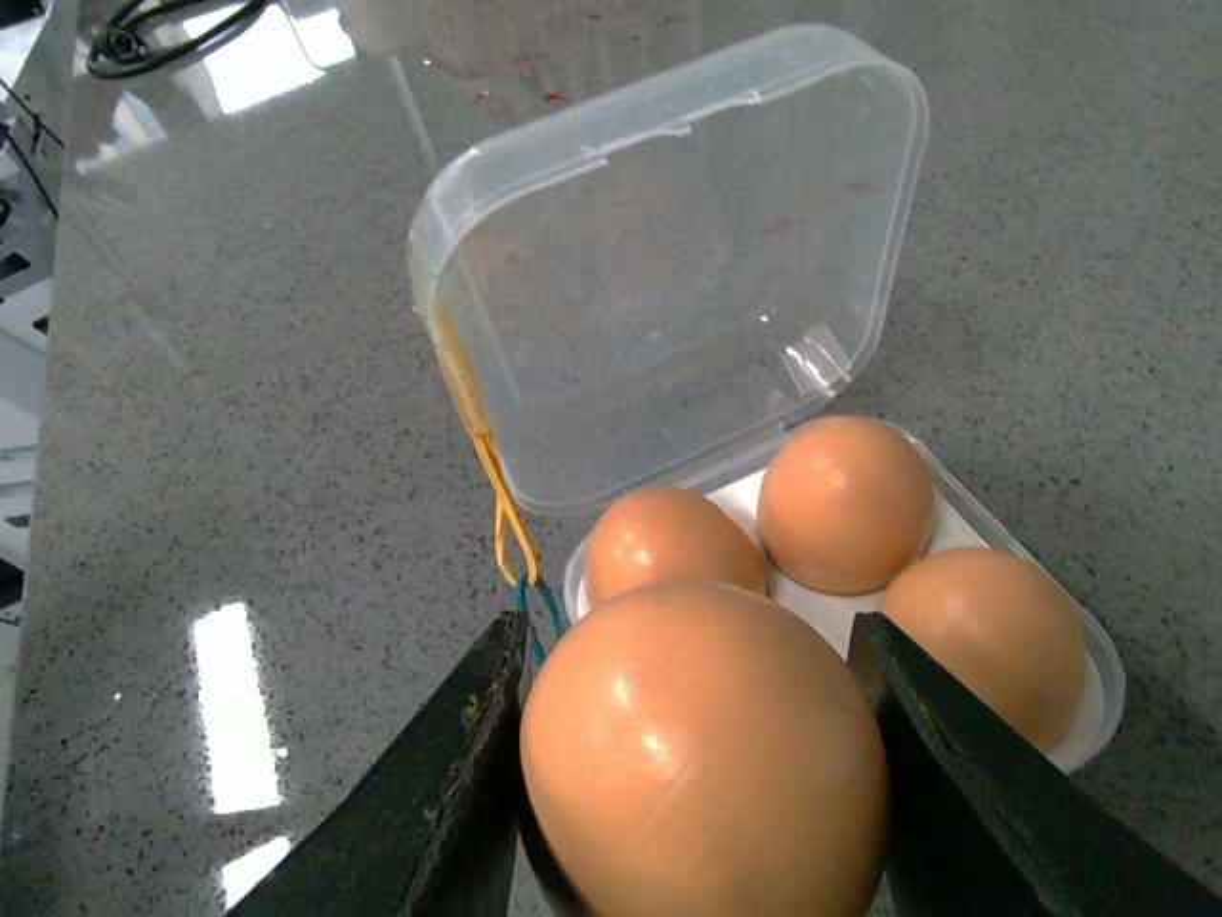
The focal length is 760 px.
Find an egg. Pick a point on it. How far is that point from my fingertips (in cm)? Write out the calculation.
Where the fingertips would meet: at (672, 638), depth ≈ 10.0 cm
Egg: at (707, 768), depth ≈ 7.0 cm
Ahead = object depth - fingertip depth = 7.0 - 10.0 = -3.0 cm
Right of the fingertips ≈ 0.1 cm
Down from the fingertips ≈ 0.5 cm
Distance = √(ahead² + right² + down²) = √((-3.0)² + 0.1² + 0.5²) = 3.0 cm
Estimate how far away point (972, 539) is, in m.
0.176
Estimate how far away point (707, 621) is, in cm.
8.1
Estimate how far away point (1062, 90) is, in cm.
36.3
